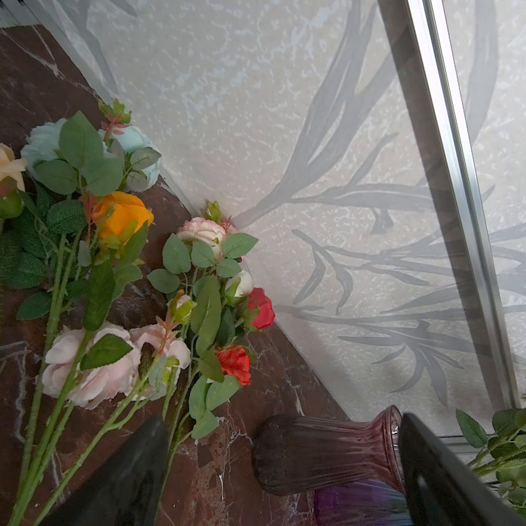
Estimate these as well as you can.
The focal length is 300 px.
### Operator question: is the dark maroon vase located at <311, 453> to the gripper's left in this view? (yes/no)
No

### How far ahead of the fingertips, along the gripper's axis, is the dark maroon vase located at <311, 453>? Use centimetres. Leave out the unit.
20

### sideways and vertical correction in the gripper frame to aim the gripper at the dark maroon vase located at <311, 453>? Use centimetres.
right: 4 / down: 32

